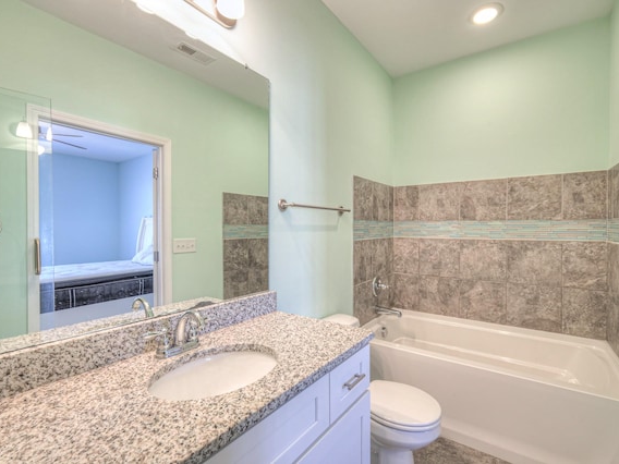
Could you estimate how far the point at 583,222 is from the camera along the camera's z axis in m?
2.00

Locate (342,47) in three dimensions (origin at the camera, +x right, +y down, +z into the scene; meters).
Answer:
(0.24, -1.29, 2.05)

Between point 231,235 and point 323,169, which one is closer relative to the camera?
point 231,235

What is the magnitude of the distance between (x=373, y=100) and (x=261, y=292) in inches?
73.7

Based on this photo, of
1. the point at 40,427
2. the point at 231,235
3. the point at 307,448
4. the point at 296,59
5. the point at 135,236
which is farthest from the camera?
the point at 296,59

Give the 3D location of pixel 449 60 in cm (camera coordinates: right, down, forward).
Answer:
(118, -145, 245)

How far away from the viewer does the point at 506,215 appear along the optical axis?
7.41 ft

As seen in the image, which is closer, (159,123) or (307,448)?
(307,448)

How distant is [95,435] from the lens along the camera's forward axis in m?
0.59

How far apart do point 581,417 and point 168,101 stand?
7.83 feet

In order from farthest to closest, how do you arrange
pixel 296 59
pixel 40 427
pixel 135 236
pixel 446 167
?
pixel 446 167, pixel 296 59, pixel 135 236, pixel 40 427

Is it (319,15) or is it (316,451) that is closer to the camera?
(316,451)

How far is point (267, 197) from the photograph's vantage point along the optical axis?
147cm

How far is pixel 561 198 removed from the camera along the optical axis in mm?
2067

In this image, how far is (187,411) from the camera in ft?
2.20

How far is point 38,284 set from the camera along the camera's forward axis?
82 cm

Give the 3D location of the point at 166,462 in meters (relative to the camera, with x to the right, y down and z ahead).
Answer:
(-0.25, 0.40, 0.52)

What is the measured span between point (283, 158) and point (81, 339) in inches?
44.0

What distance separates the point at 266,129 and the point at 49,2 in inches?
32.5

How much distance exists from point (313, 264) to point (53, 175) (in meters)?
1.27

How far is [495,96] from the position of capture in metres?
2.28

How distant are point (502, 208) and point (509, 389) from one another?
4.30ft

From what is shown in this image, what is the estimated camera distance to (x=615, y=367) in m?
1.64
